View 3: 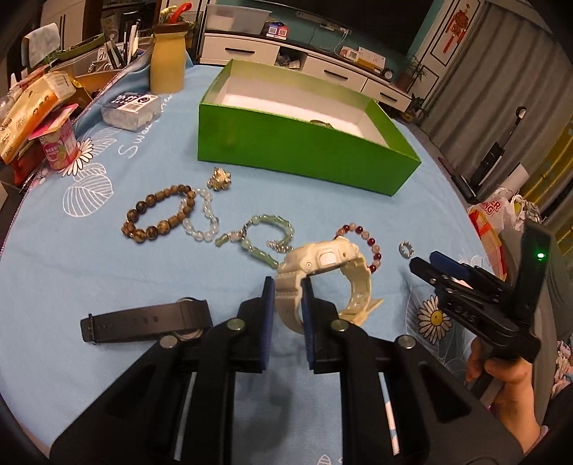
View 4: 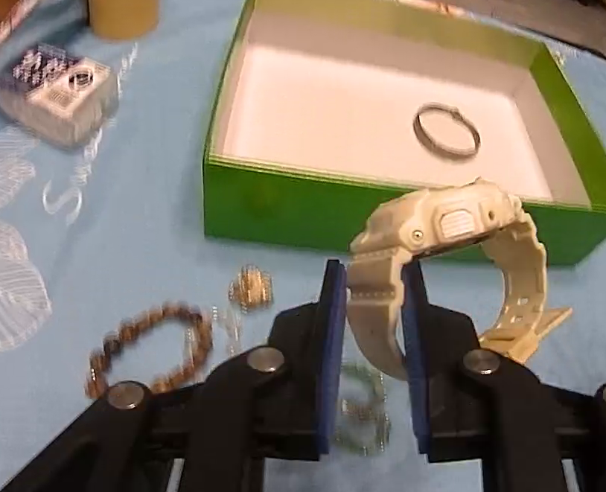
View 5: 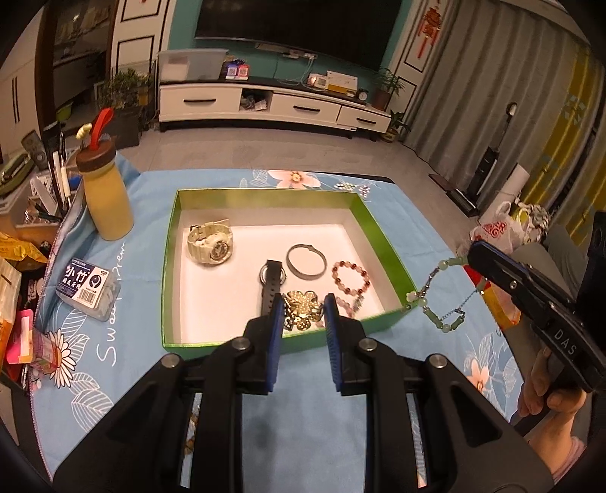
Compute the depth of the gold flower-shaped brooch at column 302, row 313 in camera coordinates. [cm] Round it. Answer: 12 centimetres
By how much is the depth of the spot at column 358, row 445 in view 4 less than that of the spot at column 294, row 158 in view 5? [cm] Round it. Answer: 128 centimetres
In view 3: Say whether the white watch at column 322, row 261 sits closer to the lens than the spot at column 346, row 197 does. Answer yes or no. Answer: yes
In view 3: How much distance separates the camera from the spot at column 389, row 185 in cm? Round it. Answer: 28 centimetres
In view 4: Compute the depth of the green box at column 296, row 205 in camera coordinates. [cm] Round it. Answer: 24 centimetres
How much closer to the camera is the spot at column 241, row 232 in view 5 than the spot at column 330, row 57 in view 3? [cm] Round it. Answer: 105 centimetres
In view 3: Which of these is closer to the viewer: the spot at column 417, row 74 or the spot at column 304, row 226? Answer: the spot at column 304, row 226
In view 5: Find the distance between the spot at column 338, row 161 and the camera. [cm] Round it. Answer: 165 centimetres
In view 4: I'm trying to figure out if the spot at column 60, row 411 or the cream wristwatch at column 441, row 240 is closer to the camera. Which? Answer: the cream wristwatch at column 441, row 240
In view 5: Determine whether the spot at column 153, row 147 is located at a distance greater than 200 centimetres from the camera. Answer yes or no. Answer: no
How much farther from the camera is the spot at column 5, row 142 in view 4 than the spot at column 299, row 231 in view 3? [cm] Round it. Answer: 6 centimetres
